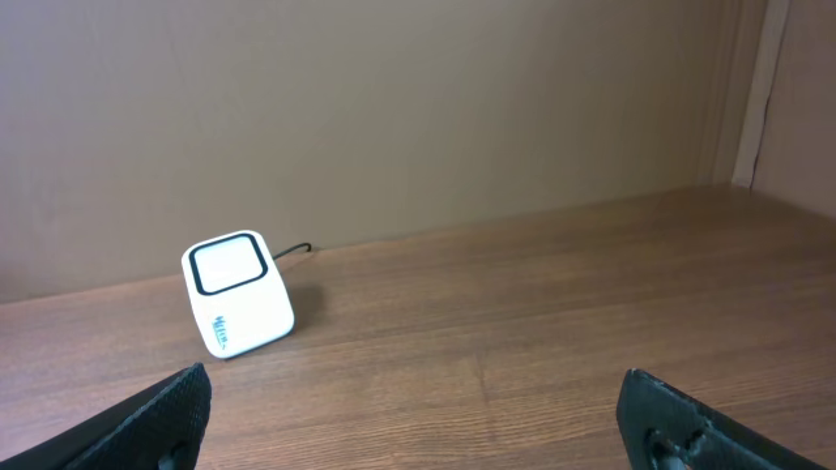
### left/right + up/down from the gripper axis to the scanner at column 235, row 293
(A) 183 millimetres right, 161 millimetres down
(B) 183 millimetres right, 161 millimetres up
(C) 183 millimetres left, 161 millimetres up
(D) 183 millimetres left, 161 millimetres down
D

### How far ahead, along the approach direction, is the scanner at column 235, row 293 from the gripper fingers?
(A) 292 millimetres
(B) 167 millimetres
A

